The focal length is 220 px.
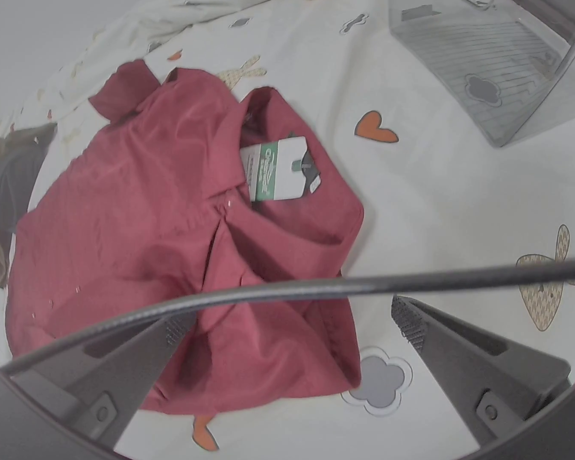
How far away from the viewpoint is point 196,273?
0.149m

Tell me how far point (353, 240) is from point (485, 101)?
0.646 feet

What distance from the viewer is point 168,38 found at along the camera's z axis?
36.0cm

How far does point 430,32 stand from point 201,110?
307mm

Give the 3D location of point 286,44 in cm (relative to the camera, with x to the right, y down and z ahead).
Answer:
(-0.4, -24.8, 23.4)

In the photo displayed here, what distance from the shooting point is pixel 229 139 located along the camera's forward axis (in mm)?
165

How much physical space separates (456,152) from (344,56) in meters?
0.163

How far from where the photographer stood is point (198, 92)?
23.4cm

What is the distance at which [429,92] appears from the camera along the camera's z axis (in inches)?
6.42

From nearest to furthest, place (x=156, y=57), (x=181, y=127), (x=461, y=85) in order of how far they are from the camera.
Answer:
(x=461, y=85) → (x=181, y=127) → (x=156, y=57)

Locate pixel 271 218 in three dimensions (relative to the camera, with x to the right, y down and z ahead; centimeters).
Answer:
(-1.1, -0.8, 15.9)

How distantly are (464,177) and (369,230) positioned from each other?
0.293 ft

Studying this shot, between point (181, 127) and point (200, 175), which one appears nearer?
point (200, 175)

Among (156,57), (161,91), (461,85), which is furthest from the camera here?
(156,57)

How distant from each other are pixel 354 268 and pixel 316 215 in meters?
0.045

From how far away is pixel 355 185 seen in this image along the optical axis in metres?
0.161

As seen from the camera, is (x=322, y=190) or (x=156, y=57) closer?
(x=322, y=190)

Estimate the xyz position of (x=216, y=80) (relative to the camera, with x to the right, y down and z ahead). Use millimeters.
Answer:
(-94, -189, 238)

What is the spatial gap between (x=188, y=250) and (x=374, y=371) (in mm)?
149

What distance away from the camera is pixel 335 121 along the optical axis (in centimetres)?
18.1

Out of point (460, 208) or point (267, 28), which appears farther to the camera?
point (267, 28)

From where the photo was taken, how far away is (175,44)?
0.338 m

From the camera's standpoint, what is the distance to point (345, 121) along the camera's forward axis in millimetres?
178
